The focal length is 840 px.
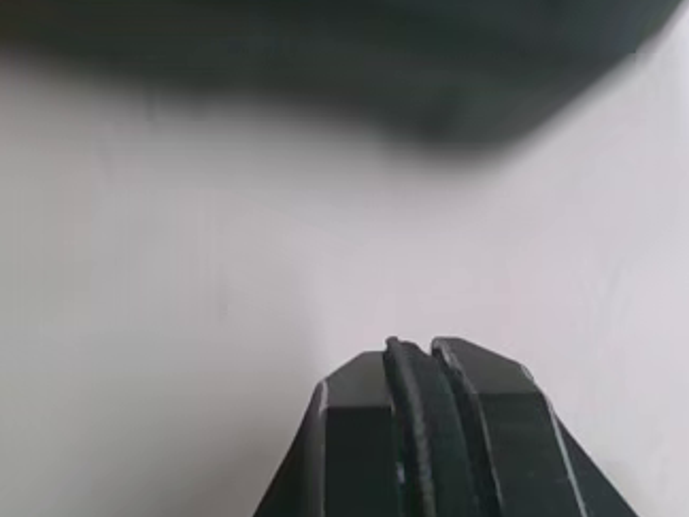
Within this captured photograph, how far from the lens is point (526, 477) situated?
6.4cm

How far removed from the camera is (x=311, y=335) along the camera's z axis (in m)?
0.12

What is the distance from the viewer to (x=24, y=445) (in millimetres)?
101

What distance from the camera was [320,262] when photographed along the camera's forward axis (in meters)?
0.13

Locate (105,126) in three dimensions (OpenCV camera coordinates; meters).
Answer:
(-0.034, -0.019, 0.119)

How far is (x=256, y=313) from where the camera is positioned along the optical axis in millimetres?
118

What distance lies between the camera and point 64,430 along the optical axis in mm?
103

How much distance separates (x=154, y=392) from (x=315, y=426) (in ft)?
0.15

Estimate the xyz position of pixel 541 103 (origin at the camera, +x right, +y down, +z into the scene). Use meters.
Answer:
(0.029, -0.023, 0.126)

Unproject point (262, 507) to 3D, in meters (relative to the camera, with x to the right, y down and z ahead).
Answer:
(-0.007, 0.020, 0.067)

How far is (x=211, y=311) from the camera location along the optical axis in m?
0.12

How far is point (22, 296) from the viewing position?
0.347 feet

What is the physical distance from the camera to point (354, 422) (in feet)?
0.23
